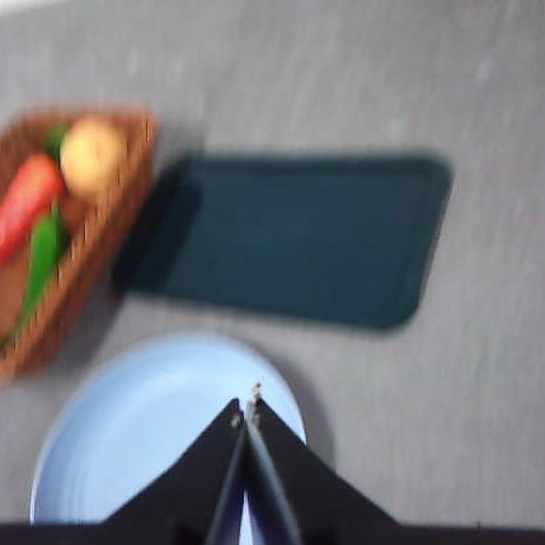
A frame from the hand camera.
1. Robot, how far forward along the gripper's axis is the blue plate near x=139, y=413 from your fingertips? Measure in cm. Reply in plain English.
The remaining forward travel before the fingers are even with the blue plate near x=139, y=413 is 27.4 cm.
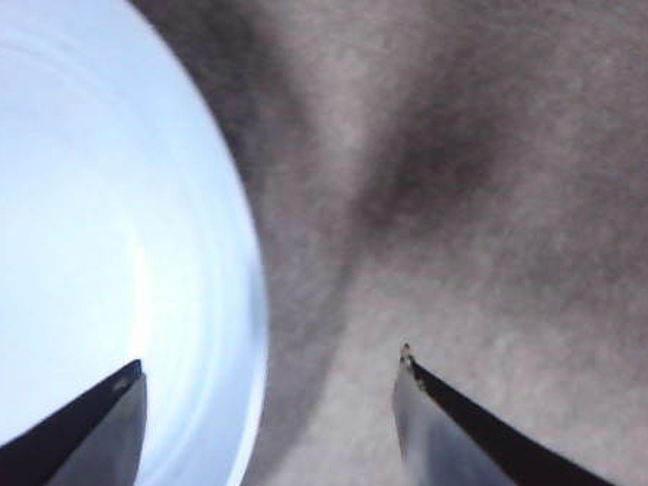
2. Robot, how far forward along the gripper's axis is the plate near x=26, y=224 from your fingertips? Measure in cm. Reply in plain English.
The remaining forward travel before the fingers are even with the plate near x=26, y=224 is 7.7 cm.
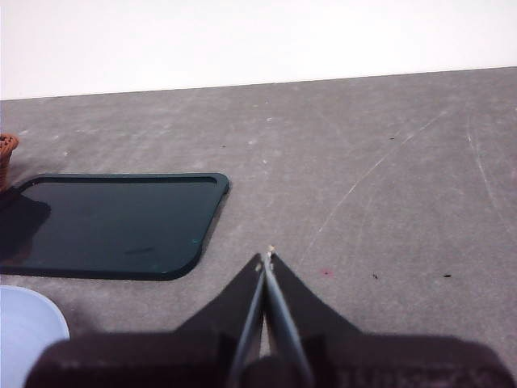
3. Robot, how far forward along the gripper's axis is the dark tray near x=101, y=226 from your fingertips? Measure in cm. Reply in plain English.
The remaining forward travel before the fingers are even with the dark tray near x=101, y=226 is 22.6 cm.
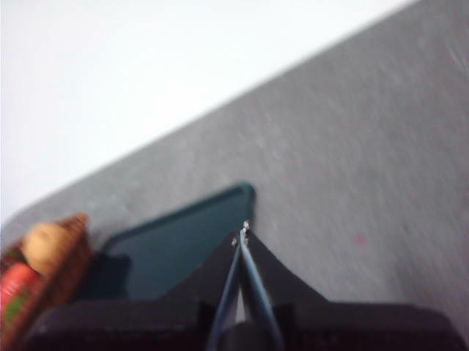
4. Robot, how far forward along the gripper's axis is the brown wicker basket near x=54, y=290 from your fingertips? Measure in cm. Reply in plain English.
The remaining forward travel before the fingers are even with the brown wicker basket near x=54, y=290 is 23.1 cm.
